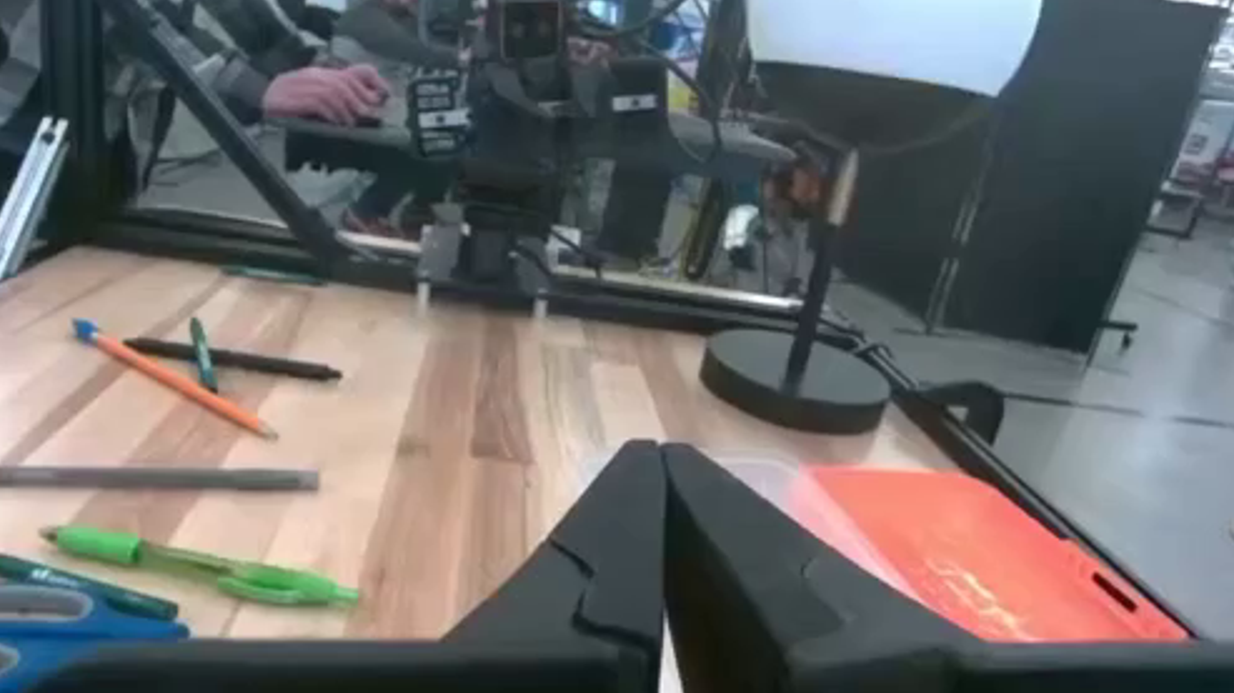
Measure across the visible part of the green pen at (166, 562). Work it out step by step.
Physical size ≈ 13.7 cm
Opposite edges: (42, 536), (353, 602)
Size in pixels = sqrt((353 - 42)^2 + (602 - 536)^2) = 318 px
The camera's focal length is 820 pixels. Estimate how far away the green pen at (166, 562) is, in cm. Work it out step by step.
Depth = focal length * physical size / size in pixels = 820 * 13.7 / 318 = 35.3 cm
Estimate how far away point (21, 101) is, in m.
0.70
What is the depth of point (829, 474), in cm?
48.9
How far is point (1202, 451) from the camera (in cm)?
330.2
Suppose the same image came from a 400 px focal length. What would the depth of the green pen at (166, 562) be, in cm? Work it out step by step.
Depth = focal length * physical size / size in pixels = 400 * 13.7 / 318 = 17.2 cm
